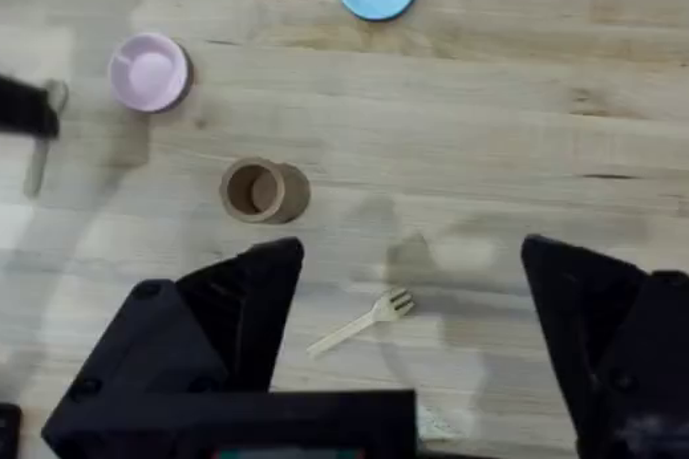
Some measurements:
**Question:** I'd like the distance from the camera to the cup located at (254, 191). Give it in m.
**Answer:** 0.460 m

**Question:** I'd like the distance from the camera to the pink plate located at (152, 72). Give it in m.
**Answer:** 0.485 m

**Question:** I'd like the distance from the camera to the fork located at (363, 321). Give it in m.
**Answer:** 0.467 m

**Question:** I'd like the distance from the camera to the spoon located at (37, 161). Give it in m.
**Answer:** 0.491 m

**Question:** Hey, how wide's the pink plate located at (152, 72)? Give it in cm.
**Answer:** 8.4 cm

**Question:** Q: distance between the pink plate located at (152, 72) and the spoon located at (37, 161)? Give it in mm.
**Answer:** 148 mm

